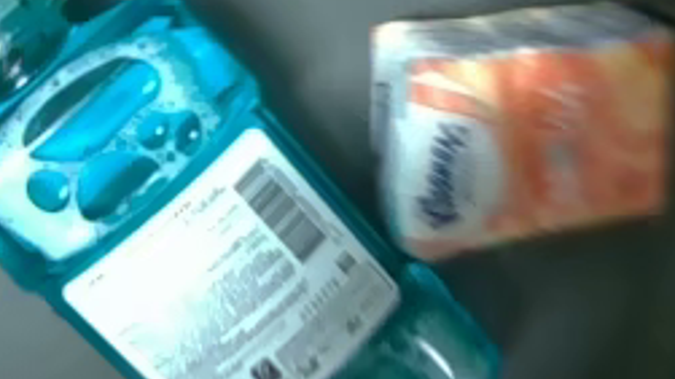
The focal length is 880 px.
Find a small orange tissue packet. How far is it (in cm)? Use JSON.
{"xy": [533, 124], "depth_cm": 21.7}
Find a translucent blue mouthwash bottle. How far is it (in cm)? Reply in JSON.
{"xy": [178, 262], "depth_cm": 19.7}
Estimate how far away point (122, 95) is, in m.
0.194
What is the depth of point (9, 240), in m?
0.193
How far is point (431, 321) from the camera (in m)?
0.212
